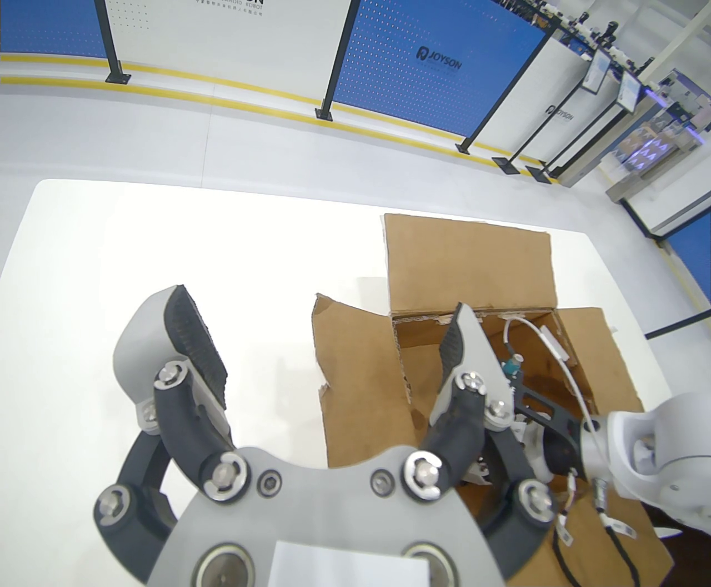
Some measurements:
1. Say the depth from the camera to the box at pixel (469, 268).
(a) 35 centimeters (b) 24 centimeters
a
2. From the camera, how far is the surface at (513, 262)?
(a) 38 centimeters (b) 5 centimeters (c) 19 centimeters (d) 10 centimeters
a
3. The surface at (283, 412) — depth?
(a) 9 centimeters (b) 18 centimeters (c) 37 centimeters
c
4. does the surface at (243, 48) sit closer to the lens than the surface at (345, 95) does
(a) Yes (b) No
a
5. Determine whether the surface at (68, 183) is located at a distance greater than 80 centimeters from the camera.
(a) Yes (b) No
b
